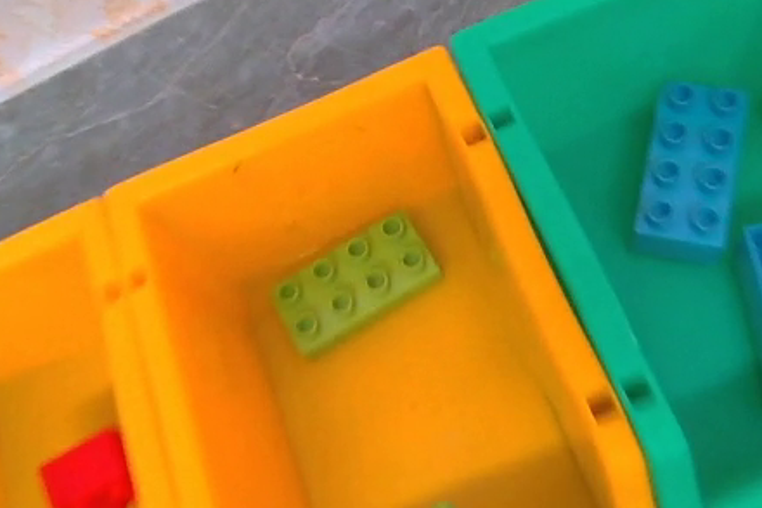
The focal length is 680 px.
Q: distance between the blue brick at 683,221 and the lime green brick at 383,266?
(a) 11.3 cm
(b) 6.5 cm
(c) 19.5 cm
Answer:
(a)
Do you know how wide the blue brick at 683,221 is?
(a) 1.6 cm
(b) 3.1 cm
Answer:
(b)
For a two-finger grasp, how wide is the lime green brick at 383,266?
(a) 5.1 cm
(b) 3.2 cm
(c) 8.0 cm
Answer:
(b)
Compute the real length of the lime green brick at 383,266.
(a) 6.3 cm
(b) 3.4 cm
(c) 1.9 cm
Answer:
(a)
